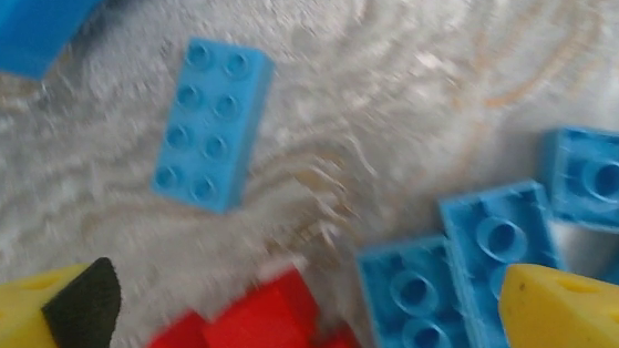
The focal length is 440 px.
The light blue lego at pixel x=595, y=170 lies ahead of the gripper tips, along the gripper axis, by 5.1 cm.
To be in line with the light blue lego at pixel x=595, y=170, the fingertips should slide 9.3 cm to the right.
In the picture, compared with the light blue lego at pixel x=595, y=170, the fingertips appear lower.
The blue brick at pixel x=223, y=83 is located 9.5 cm from the end effector's fingertips.
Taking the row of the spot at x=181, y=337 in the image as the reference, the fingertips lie above it.
